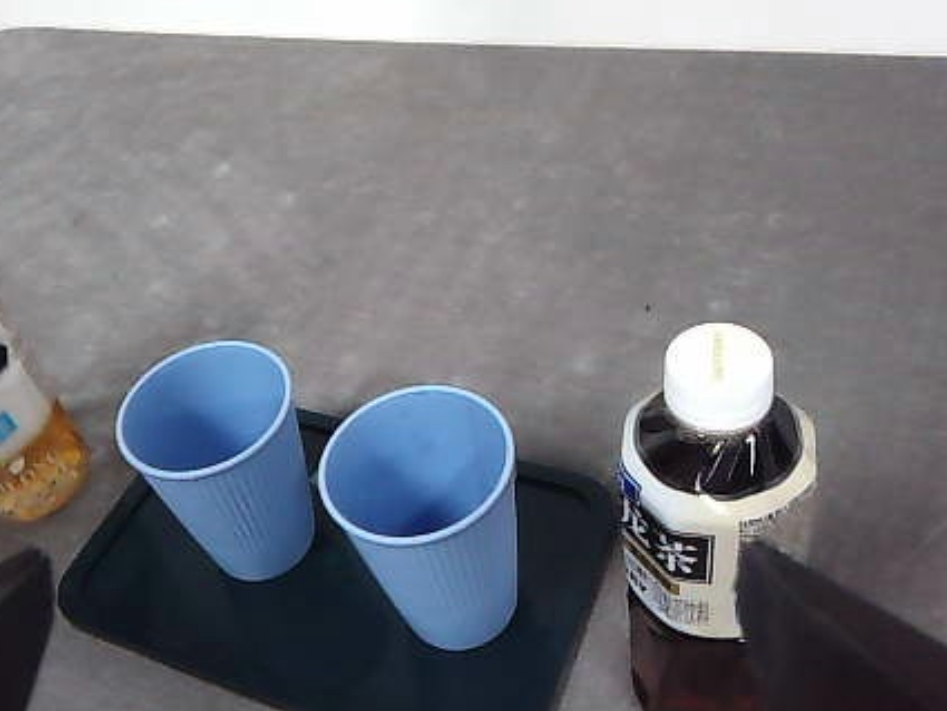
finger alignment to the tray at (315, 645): 3.8 cm to the left, 24.0 cm down
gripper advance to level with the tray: 29.0 cm
